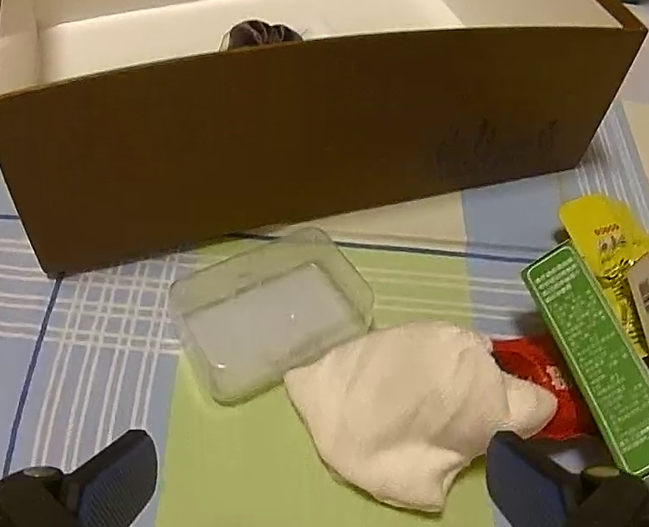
### Need the farther of the point at x=327, y=19 and the point at x=369, y=386 from the camera. Use a full sentence.
Comparing the point at x=327, y=19 with the point at x=369, y=386, the object at greater depth is the point at x=327, y=19.

### Is the point at x=374, y=427 less than 600 millimeters from the camera?
Yes

### What is the distance between the camera and the point at x=91, y=338, in millimetres? Use a full sentence.
In camera coordinates, the point at x=91, y=338 has a depth of 289 millimeters.

### Give an estimate of the distance between the point at x=374, y=427 and the point at x=327, y=19. Answer in millimetres. Use a full sentence.
A straight line from the point at x=374, y=427 to the point at x=327, y=19 would be 338 millimeters long.

### What distance is the point at x=259, y=126 from the camera at, in millimetres? Tell me briefly.
The depth of the point at x=259, y=126 is 273 millimeters.

### From the camera, how far is the point at x=44, y=365, in millimetres? Use a full sentence.
The picture puts the point at x=44, y=365 at a depth of 277 millimeters.

